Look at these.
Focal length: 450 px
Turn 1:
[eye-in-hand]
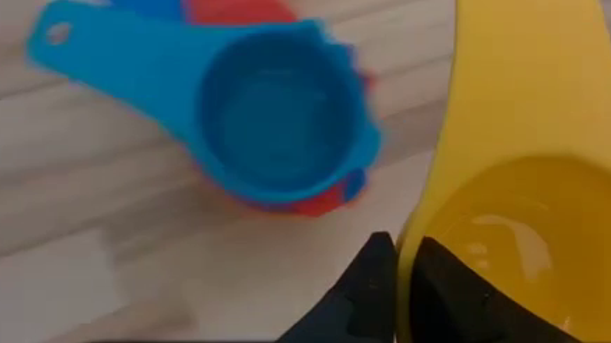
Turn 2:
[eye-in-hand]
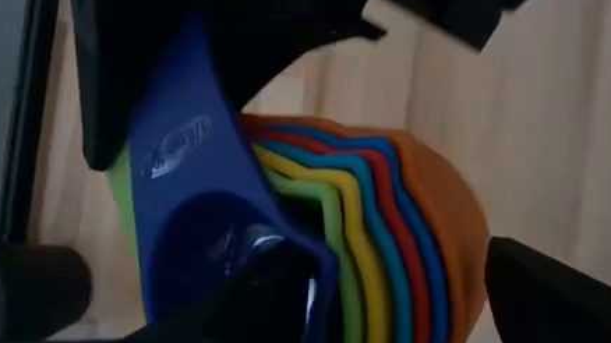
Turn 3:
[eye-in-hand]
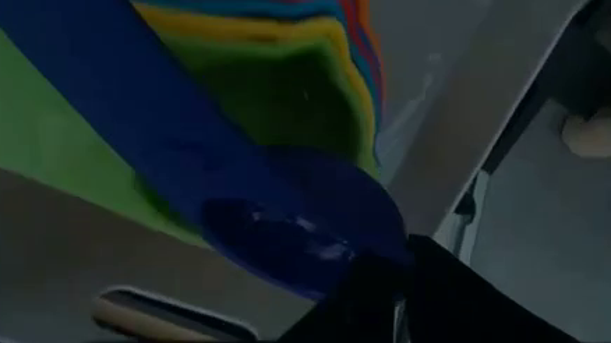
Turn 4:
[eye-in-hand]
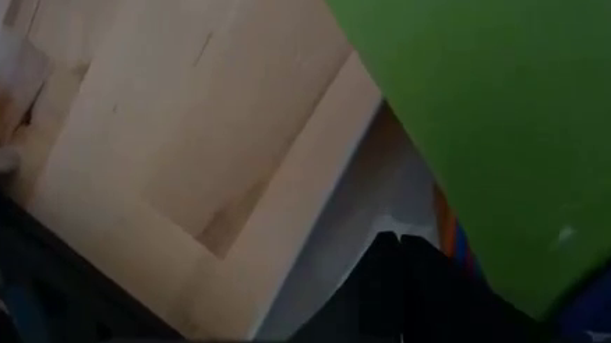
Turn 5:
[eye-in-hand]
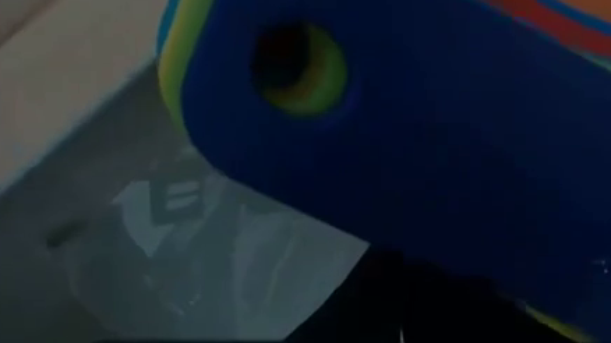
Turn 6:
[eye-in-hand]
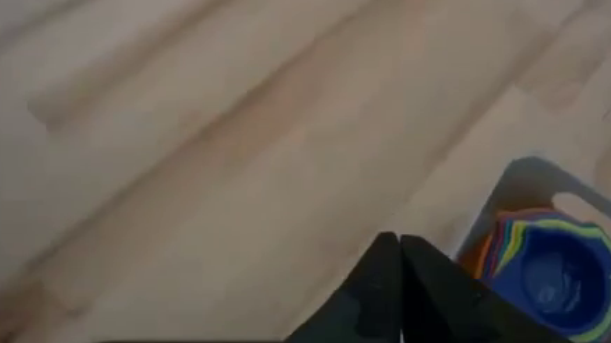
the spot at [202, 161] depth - 31.8 cm
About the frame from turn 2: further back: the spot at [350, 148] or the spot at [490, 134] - The spot at [490, 134]
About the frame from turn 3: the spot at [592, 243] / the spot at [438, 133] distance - 126.5 cm
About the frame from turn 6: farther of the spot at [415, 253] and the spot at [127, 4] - The spot at [127, 4]
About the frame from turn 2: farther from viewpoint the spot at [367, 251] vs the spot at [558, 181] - The spot at [558, 181]
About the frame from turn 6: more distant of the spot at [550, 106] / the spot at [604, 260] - The spot at [550, 106]
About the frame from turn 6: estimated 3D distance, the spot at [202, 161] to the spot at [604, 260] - 25.6 cm
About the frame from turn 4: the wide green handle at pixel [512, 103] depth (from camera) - 6.9 cm
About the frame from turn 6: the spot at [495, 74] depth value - 36.5 cm
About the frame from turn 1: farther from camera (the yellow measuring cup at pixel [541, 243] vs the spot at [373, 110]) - The spot at [373, 110]
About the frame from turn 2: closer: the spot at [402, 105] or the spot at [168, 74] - The spot at [168, 74]
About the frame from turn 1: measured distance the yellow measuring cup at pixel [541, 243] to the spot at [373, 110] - 15.3 cm
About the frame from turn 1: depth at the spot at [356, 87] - 19.1 cm
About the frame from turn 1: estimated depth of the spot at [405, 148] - 26.6 cm
